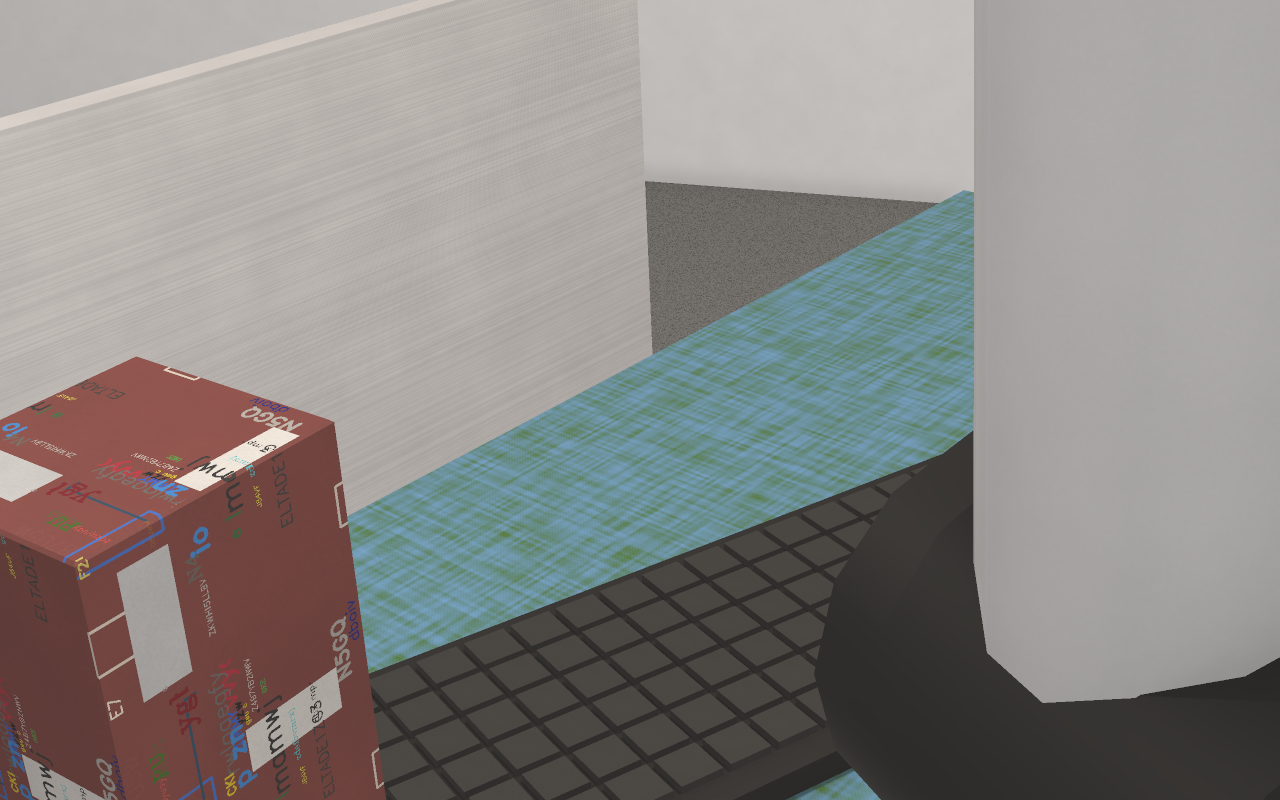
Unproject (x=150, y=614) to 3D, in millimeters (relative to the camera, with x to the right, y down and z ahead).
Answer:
(-102, 45, 359)

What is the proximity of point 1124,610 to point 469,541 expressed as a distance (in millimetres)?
441

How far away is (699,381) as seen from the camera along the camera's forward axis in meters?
0.835

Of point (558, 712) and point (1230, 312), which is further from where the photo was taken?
point (558, 712)

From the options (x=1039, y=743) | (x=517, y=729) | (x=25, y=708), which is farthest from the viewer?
(x=517, y=729)

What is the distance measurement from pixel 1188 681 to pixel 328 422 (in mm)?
195

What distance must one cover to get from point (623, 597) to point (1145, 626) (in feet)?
1.163

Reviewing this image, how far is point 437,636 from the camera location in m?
0.649

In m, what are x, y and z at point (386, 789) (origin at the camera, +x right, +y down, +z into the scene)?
(-0.081, 0.124, 0.548)

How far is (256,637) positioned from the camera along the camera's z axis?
38.7 cm

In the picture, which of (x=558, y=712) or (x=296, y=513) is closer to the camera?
(x=296, y=513)

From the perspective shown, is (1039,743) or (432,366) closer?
(1039,743)

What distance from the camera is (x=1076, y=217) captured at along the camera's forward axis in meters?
0.271

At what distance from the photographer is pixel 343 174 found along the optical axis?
103.8 centimetres

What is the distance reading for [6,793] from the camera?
0.400 meters

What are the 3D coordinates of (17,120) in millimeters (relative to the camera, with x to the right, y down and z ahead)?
(-317, -142, 875)

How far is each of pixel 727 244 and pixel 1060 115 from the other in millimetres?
2367

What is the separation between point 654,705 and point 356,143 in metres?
0.554

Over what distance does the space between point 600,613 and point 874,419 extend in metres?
0.216

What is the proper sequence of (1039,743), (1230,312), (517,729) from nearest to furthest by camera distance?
(1230,312), (1039,743), (517,729)

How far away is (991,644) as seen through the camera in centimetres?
33.1

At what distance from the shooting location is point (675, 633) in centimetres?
61.4

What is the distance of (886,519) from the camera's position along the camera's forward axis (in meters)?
0.369
